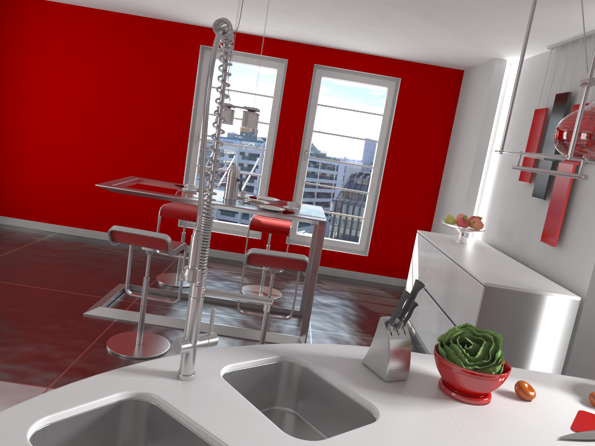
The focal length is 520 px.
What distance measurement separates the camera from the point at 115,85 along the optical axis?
5.87 metres

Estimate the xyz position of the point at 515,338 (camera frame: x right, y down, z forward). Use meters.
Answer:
(1.36, 0.72, 3.23)

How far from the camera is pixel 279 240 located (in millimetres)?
6168

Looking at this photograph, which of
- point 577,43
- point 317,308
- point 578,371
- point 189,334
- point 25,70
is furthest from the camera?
point 25,70

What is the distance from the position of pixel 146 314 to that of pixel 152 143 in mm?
2627

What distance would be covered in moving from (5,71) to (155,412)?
19.2 ft

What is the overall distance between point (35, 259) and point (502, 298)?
13.9 feet

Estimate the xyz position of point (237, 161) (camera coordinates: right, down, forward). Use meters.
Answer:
(-0.72, -0.74, 6.13)

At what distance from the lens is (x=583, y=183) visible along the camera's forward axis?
348 cm

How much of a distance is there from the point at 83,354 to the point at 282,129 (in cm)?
350

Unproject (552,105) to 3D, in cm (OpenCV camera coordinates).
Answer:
(202, -93, 408)

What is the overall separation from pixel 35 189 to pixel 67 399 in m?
5.54

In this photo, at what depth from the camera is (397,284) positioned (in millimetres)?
6236

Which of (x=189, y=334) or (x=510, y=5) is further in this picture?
(x=510, y=5)

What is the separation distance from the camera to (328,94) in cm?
601

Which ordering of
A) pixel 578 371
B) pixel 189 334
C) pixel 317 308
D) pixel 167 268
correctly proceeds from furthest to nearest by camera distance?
pixel 167 268, pixel 317 308, pixel 578 371, pixel 189 334

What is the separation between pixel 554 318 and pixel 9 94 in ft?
19.5

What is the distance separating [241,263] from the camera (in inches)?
239

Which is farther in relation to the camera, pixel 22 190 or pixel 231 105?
pixel 22 190

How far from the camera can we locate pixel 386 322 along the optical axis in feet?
5.27

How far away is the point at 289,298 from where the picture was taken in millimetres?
5078

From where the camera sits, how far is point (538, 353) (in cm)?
324

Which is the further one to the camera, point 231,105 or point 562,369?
point 231,105
